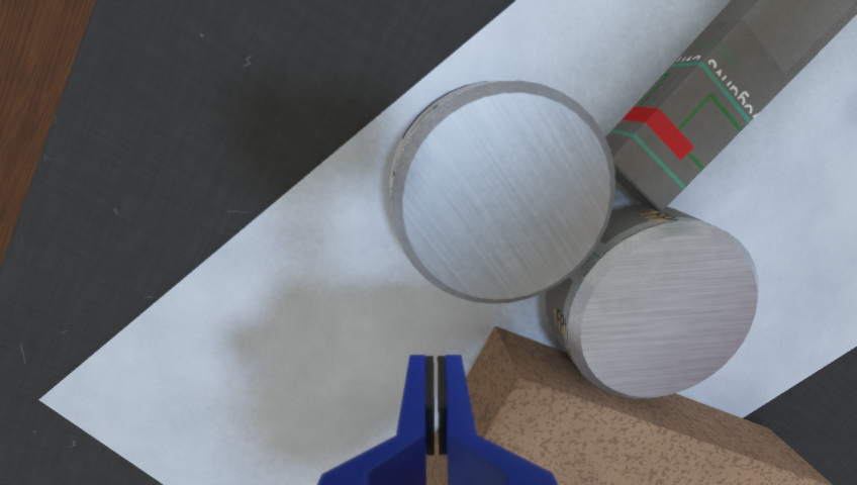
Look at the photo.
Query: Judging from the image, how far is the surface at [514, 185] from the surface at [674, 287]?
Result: 8 centimetres
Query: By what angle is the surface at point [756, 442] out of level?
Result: 90°
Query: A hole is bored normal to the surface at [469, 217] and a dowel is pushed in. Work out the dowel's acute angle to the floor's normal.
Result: 0°
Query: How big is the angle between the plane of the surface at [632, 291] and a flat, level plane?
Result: 0°
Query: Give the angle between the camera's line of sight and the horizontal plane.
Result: 70°
